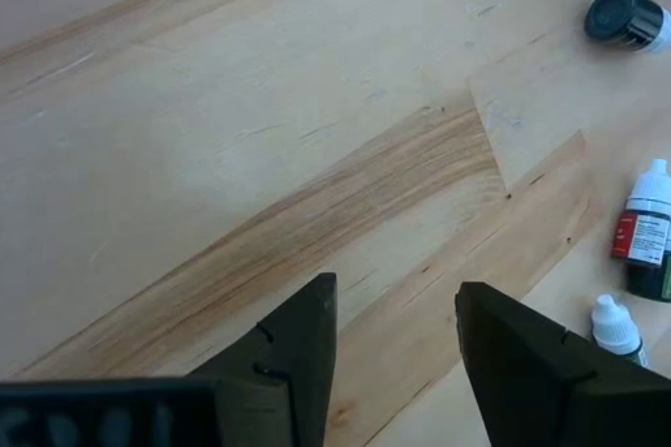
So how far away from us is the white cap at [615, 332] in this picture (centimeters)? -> approx. 17.9 centimeters
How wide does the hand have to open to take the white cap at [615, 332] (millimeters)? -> approx. 17 millimeters
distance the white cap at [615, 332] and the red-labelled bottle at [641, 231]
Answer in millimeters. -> approx. 45 millimeters
